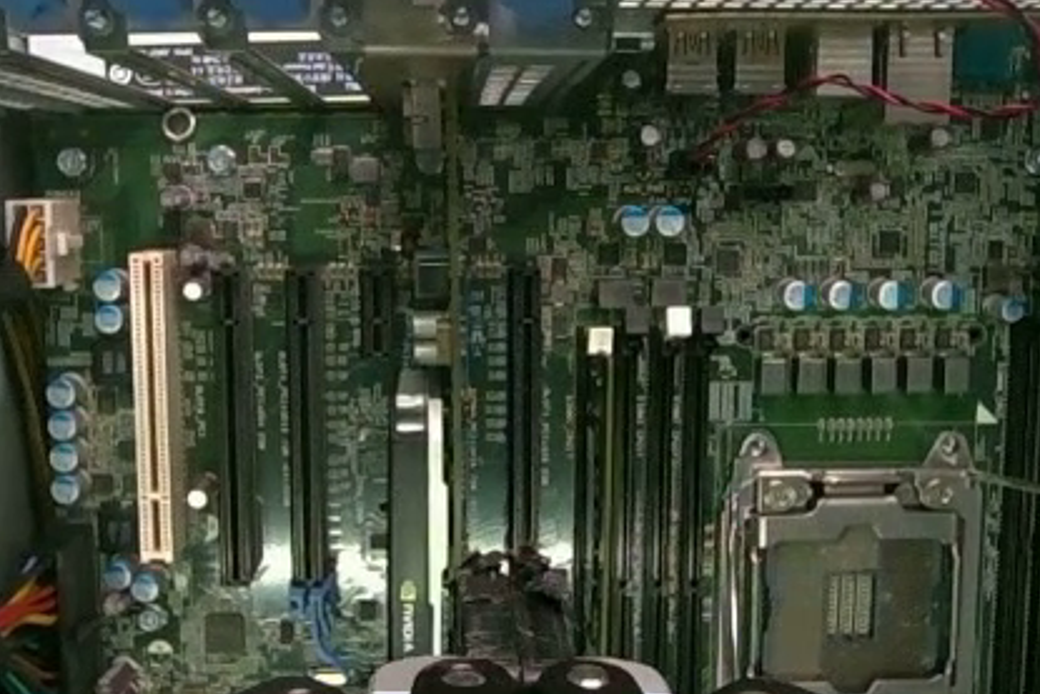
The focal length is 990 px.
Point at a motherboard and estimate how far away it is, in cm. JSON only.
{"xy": [314, 437], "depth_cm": 27.9}
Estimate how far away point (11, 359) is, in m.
0.270
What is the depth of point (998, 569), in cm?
28.6
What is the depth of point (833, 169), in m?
0.275
